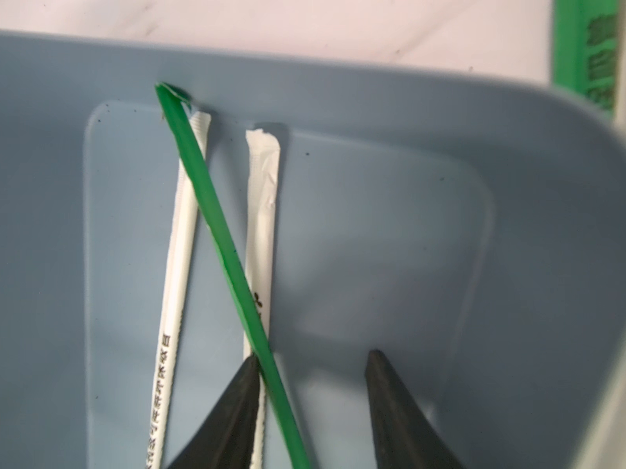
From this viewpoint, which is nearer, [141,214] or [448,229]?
[448,229]

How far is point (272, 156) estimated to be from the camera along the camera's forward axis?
0.298ft

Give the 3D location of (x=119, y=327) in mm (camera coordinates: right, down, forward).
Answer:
(-92, 41, 127)

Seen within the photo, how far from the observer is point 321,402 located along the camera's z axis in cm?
10.6

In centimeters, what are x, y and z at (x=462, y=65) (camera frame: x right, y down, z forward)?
(4.4, -4.6, 7.6)

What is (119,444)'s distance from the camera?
14.2 centimetres

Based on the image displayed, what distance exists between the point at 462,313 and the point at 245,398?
7.2 cm

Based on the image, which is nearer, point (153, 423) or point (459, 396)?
point (459, 396)

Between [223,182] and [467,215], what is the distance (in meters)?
0.09

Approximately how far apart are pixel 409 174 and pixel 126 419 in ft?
0.57

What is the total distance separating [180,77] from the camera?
3.01 inches

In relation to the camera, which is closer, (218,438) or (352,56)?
(218,438)

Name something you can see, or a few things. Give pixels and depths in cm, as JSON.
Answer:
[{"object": "green straw", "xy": [213, 215], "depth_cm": 8.8}]

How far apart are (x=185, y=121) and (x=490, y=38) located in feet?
0.31

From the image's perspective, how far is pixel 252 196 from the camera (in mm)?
95

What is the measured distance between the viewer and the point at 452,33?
0.247ft

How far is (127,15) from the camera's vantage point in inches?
4.08

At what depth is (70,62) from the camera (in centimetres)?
8.2
